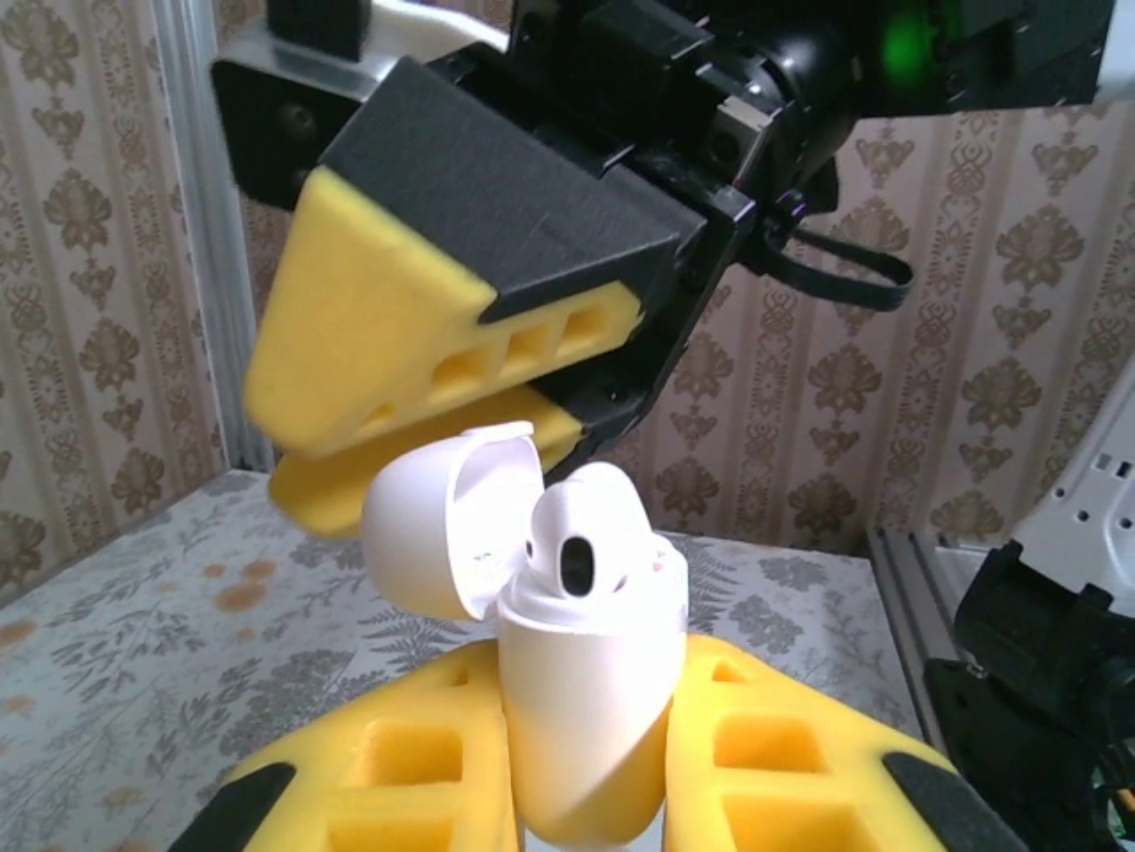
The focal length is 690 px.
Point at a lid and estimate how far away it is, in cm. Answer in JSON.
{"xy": [447, 510], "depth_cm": 7.0}
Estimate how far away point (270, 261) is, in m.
0.776
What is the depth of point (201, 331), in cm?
78.2
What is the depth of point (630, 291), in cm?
11.3
